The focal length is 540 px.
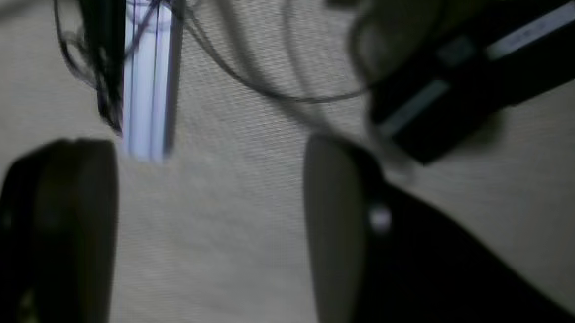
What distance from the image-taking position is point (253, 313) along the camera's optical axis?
1.060 feet

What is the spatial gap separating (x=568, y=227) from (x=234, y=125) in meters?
0.17

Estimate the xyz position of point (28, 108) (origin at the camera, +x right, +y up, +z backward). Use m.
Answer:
(-0.140, 0.029, -0.278)

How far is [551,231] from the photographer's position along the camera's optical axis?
0.937 ft

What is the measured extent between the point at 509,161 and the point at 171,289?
0.20 metres

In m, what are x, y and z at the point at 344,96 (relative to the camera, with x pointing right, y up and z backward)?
(0.026, 0.030, -0.267)

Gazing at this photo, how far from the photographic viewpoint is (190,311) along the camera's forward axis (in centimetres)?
32.7

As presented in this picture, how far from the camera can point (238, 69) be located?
0.867 ft

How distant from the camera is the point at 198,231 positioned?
11.97 inches

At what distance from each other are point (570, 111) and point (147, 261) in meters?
0.23

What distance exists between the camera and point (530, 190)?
0.28 metres

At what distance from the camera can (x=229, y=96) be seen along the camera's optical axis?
0.890ft

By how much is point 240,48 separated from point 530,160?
0.14 metres

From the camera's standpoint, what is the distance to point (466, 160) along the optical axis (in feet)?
0.90
